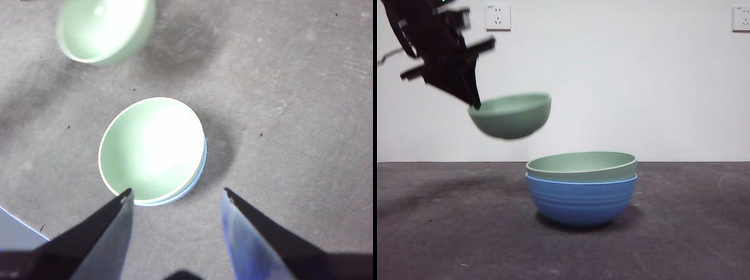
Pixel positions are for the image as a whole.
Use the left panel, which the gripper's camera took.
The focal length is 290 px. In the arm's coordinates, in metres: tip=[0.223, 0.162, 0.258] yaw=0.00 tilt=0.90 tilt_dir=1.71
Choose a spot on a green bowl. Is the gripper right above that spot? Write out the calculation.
Green bowl: pixel (152, 147)
Spot straight below the gripper: (213, 264)
Offset right in the picture ≈ -0.076 m
Offset up in the picture ≈ 0.149 m
Picture right, in the arm's axes = (cos(yaw), sin(yaw)) = (cos(0.00), sin(0.00)) = (1.000, 0.000)
Picture up, in the arm's axes = (-sin(yaw), cos(yaw)) = (0.000, 1.000)
Move = offset right × picture right + offset up × picture up = -0.076 × (1.000, 0.000) + 0.149 × (0.000, 1.000) = (-0.076, 0.149) m
Target = tip + move = (0.223, 0.162) + (-0.076, 0.149) = (0.147, 0.311) m
Distance to move = √((-0.076)² + 0.149²) = 0.167 m
Lined up (within 0.02 m)? 0.167 ≥ 0.02, so no
